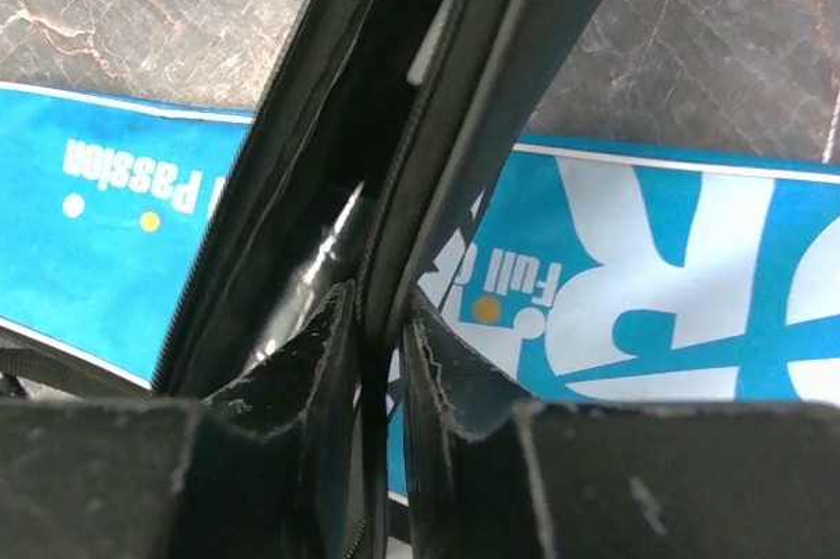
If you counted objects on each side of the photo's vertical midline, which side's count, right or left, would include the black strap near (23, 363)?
left
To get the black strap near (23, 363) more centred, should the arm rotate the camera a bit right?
no
